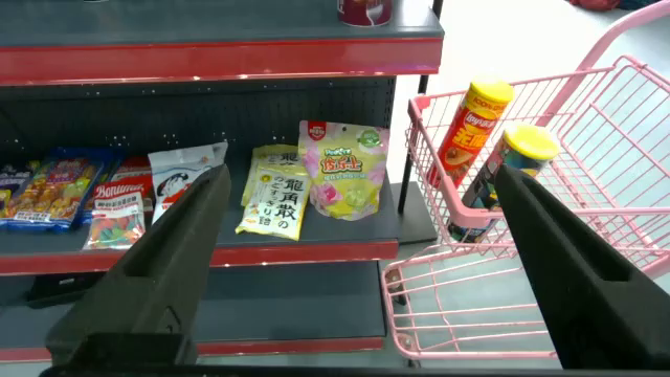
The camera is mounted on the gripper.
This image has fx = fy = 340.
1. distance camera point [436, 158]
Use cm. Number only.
55.8
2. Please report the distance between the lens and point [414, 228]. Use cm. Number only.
132.5
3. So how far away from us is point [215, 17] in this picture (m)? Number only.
0.422
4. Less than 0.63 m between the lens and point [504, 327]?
no
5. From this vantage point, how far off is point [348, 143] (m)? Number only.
0.635
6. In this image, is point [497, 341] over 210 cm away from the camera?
no
